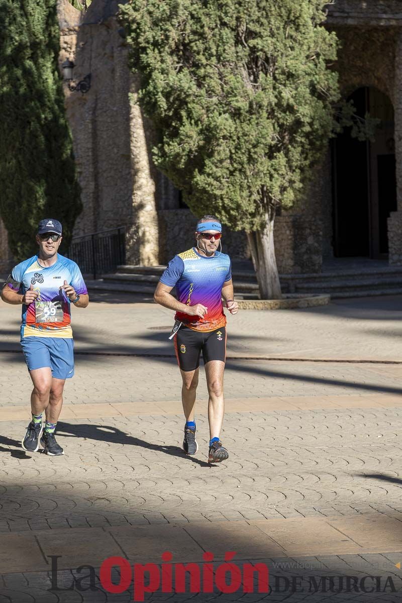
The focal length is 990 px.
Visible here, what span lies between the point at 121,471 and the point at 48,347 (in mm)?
1225

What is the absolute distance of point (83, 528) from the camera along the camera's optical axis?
563 cm

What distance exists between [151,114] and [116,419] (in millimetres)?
10723

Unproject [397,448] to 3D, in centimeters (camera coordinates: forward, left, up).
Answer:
(784, -156, -117)

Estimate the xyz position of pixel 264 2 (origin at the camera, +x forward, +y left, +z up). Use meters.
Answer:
(18.72, -1.19, 5.66)

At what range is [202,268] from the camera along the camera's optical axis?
7633 mm

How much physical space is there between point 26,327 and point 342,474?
2.72 metres

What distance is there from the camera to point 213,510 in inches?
239

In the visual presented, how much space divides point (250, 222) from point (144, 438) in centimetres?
1144

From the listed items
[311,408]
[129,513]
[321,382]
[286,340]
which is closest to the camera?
[129,513]

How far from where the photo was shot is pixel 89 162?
104 ft

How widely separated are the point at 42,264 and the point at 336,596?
4134mm

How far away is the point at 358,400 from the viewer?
10219 millimetres

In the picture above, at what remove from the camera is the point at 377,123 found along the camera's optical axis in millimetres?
21375

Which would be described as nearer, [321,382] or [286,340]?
[321,382]

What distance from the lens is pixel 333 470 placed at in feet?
23.4

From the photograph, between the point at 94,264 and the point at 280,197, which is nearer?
the point at 280,197

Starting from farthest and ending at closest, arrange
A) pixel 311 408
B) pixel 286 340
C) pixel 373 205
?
1. pixel 373 205
2. pixel 286 340
3. pixel 311 408

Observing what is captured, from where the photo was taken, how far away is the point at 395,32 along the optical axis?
24.0 m

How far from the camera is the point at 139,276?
87.0 ft

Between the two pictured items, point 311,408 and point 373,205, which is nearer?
point 311,408

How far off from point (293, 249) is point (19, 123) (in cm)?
728

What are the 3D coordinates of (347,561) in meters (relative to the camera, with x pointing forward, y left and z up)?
(4.97, -0.74, -1.30)
